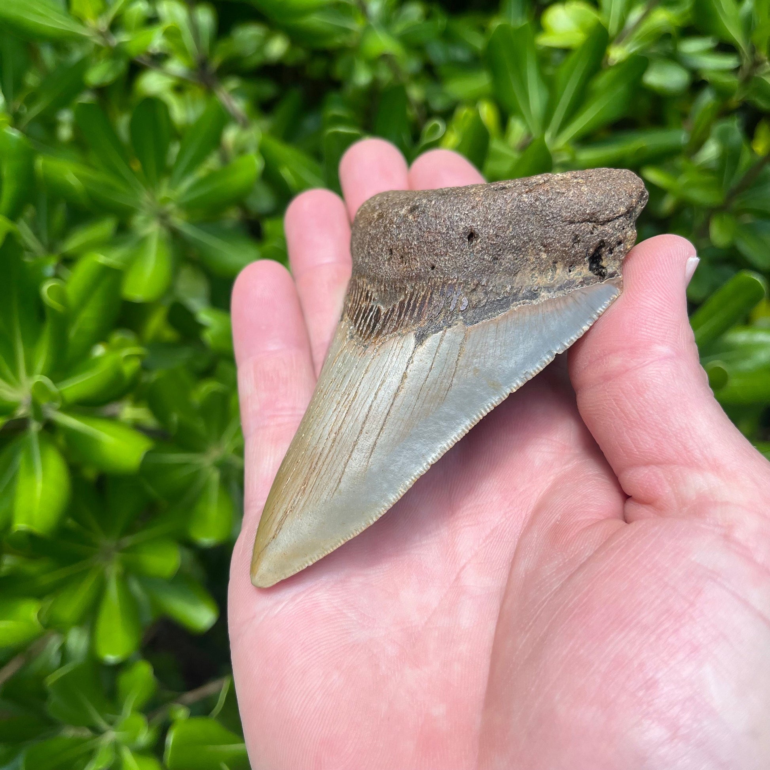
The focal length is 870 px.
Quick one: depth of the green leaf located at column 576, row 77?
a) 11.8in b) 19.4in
a
